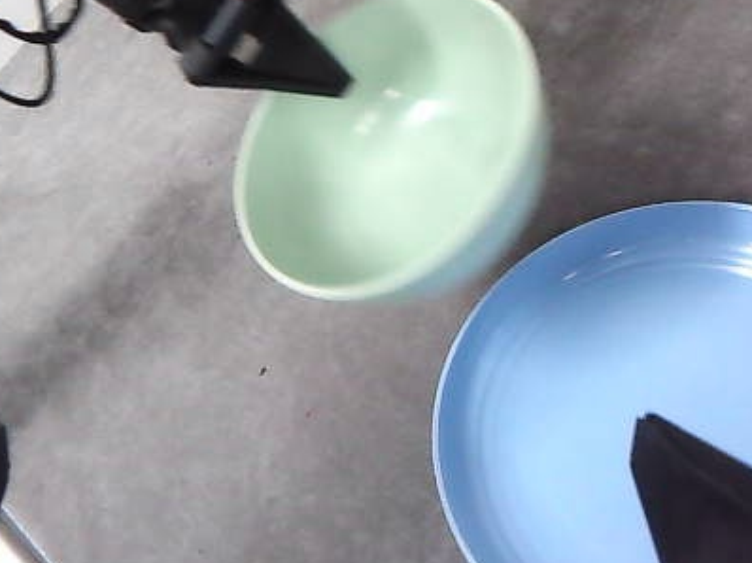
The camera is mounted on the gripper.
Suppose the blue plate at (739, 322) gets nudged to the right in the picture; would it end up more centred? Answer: no
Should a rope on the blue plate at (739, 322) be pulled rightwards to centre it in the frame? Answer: no
